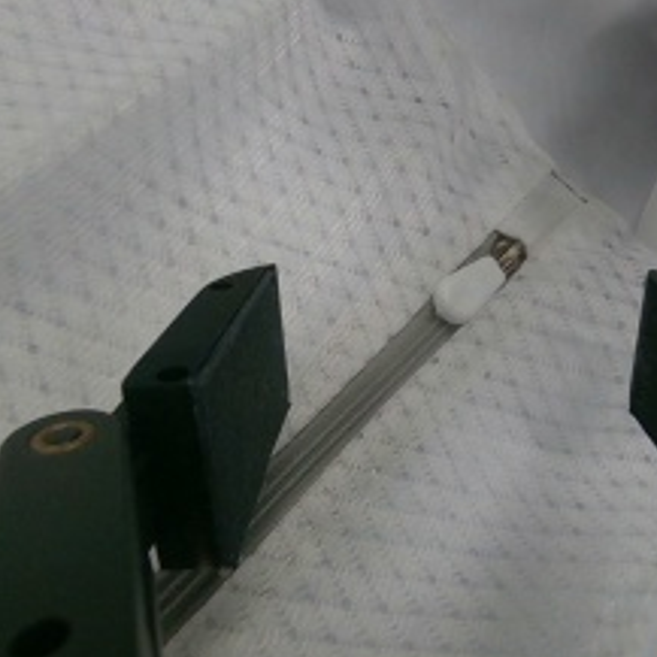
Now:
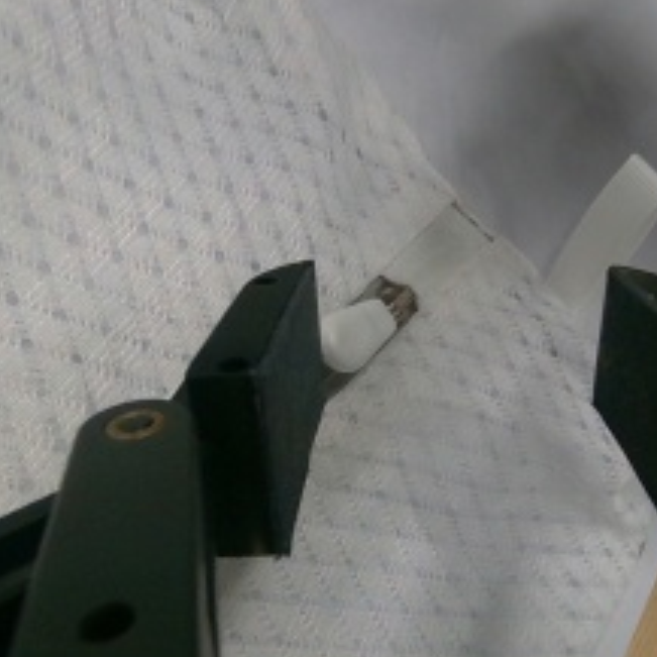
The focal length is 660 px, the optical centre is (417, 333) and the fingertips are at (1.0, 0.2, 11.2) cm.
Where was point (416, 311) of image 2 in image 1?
[525, 258]
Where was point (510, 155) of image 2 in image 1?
[601, 128]
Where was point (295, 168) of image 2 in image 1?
[424, 146]
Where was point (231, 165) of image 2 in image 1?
[375, 148]
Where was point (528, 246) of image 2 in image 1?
[619, 204]
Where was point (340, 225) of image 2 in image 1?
[460, 190]
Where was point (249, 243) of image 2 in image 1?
[391, 206]
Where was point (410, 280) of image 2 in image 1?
[520, 233]
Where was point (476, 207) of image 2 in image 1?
[571, 174]
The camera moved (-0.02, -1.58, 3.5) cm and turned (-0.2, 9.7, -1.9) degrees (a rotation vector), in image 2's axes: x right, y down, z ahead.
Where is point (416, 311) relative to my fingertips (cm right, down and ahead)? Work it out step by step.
Match in image 1: (525, 258)
Lens distortion: small
Without the rotation = (525, 258) rotated by (0.2, -9.7, 1.9) degrees = (415, 258)
Disparity in y = 258 - 311 = -53 px
Pixels from centre = 258 - 333 = -75 px
Depth = (focal length * move down - pixels from centre * move ahead) / disparity = (660 * (-1.58) - (-75) * 3.5) / (-53) = (-1042.8 - (-262.5)) / (-53) = -780.3 / (-53) = 14.7 cm
Right of the camera = (x - centre x) * depth / focal length = (416 - 417) * 14.7 / 660 = 0.0 cm
Down from the camera = (y - centre y) * depth / focal length = (311 - 333) * 14.7 / 660 = -0.5 cm
From the fingertips = (right, down, depth) - fingertips = (0.0, -0.5, 14.7) - (1.0, 0.2, 11.2) = (-1.0, -0.7, 3.5) cm
Between the fingers? no
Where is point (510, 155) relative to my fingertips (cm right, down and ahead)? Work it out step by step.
Match in image 1: (601, 128)
Lens distortion: small
Without the rotation = (601, 128) rotated by (0.2, -9.7, 1.9) degrees = (492, 136)
Disparity in y = 136 - 155 = -19 px
Pixels from centre = 136 - 333 = -197 px
Depth = (focal length * move down - pixels from centre * move ahead) / disparity = (660 * (-1.58) - (-197) * 3.5) / (-19) = (-1042.8 - (-689.5)) / (-19) = -353.3 / (-19) = 18.6 cm
Right of the camera = (x - centre x) * depth / focal length = (510 - 417) * 18.6 / 660 = 2.6 cm
Down from the camera = (y - centre y) * depth / focal length = (155 - 333) * 18.6 / 660 = -5.0 cm
From the fingertips = (right, down, depth) - fingertips = (2.6, -5.0, 18.6) - (1.0, 0.2, 11.2) = (1.6, -5.2, 7.4) cm
Between the fingers? no
